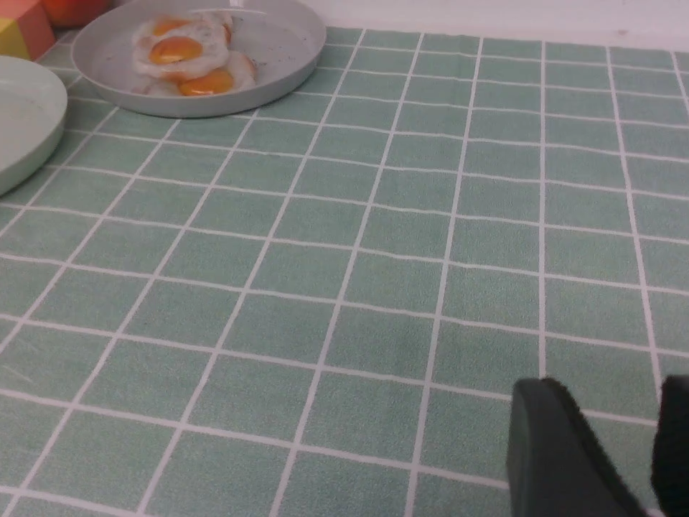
From the camera, how far is point 23,331?
A. 30.6 centimeters B. 103.8 centimeters C. 46.0 centimeters D. 69.1 centimeters
=> A.
How much farther off is point 280,175 than point 622,276?
A. 12.1 centimeters B. 7.0 centimeters
=> B.
Range to point 335,48?
A. 102.5 centimeters B. 52.5 centimeters
=> B.
Figure out whether point 654,406 or point 519,157 is nearer the camera.
A. point 654,406 B. point 519,157
=> A.
